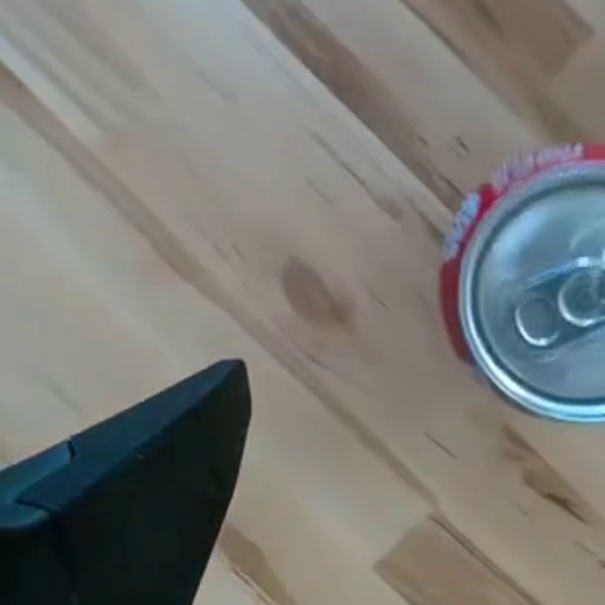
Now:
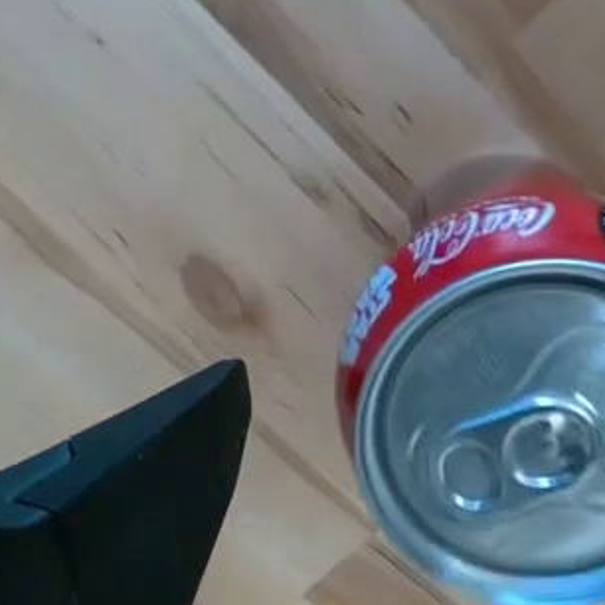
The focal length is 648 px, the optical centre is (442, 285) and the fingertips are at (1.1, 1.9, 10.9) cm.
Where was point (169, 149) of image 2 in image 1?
[278, 178]
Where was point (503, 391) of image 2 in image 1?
[557, 258]
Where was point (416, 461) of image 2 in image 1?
[501, 316]
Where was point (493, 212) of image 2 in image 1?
[542, 152]
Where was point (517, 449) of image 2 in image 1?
[568, 298]
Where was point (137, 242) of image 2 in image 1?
[249, 254]
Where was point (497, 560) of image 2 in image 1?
[558, 387]
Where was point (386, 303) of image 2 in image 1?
[474, 216]
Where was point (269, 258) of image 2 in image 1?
[353, 263]
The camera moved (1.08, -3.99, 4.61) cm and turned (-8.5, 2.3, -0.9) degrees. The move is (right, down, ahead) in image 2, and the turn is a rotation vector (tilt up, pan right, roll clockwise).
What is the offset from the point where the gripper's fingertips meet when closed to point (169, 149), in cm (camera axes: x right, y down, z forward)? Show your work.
Match in image 1: (278, 178)
Lens distortion: small
Without the rotation = (278, 178) rotated by (8.5, -2.3, 0.9) degrees = (246, 71)
Shift in y = 71 - 149 = -78 px
Pixels from centre = 71 - 285 = -214 px
Depth = (focal length × move down - pixels from centre × move ahead) / shift = (648 × (-3.99) - (-214) × 4.61) / (-78) = (-2585.52 - (-986.54)) / (-78) = -1598.98 / (-78) = 20.5 cm
Right of the camera = (x - centre x) × depth / focal length = (169 - 442) × 20.5 / 648 = -8.6 cm
Down from the camera = (y - centre y) × depth / focal length = (149 - 285) × 20.5 / 648 = -4.3 cm
From the fingertips = (right, down, depth) - fingertips = (-8.6, -4.3, 20.5) - (1.1, 1.9, 10.9) = (-9.7, -6.2, 9.6) cm
Between the fingers? no
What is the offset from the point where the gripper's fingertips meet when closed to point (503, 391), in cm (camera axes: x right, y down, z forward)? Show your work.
Match in image 1: (557, 258)
Lens distortion: small
Without the rotation = (557, 258) rotated by (8.5, -2.3, 0.9) degrees = (533, 163)
Shift in y = 163 - 391 = -228 px
Pixels from centre = 163 - 285 = -122 px
Depth = (focal length × move down - pixels from centre × move ahead) / shift = (648 × (-3.99) - (-122) × 4.61) / (-228) = (-2585.52 - (-562.42)) / (-228) = -2023.1 / (-228) = 8.9 cm
Right of the camera = (x - centre x) × depth / focal length = (503 - 442) × 8.9 / 648 = 0.8 cm
Down from the camera = (y - centre y) × depth / focal length = (391 - 285) × 8.9 / 648 = 1.5 cm
From the fingertips = (right, down, depth) - fingertips = (0.8, 1.5, 8.9) - (1.1, 1.9, 10.9) = (-0.3, -0.4, -2.0) cm
Between the fingers? maybe
